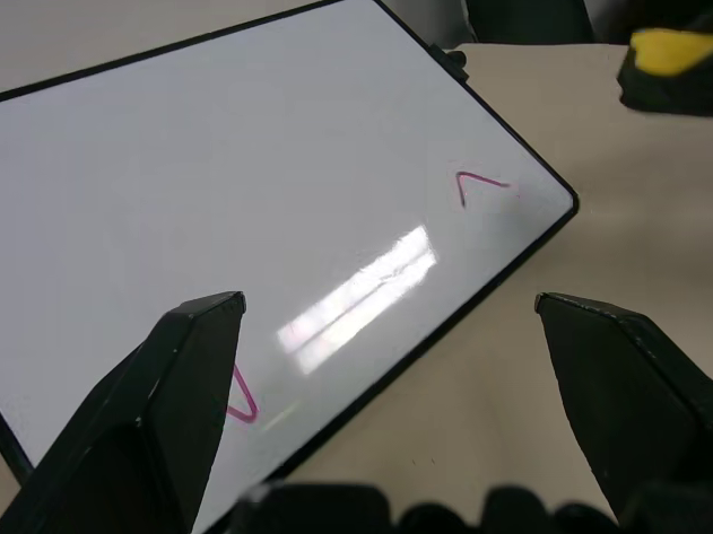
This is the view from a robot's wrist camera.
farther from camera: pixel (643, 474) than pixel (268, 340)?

no

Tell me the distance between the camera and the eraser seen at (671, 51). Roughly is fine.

174 mm

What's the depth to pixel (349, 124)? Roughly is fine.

244 mm

